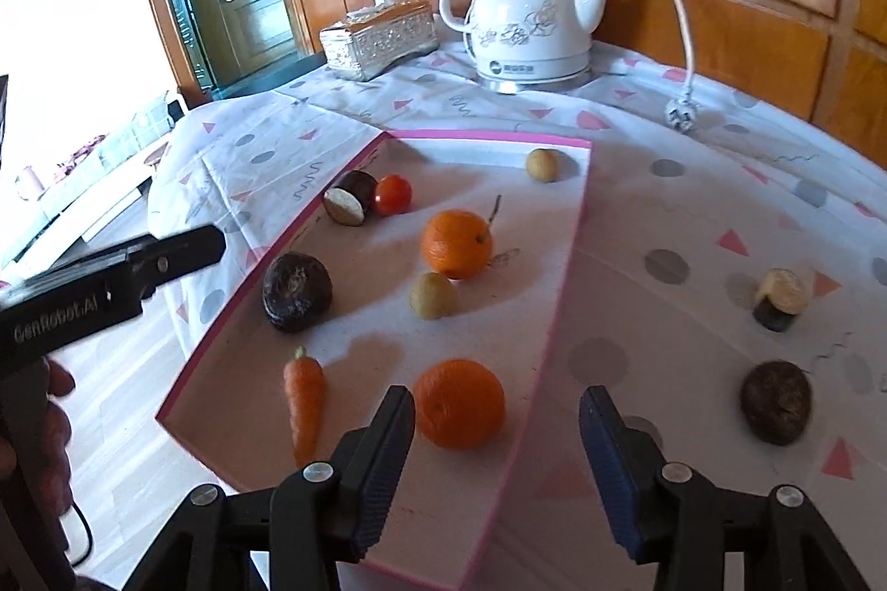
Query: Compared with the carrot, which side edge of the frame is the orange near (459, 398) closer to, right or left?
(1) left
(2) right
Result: (2)
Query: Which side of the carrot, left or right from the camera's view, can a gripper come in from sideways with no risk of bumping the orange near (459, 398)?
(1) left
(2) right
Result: (1)
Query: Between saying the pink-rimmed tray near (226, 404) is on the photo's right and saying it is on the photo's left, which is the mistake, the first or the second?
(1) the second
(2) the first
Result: (2)
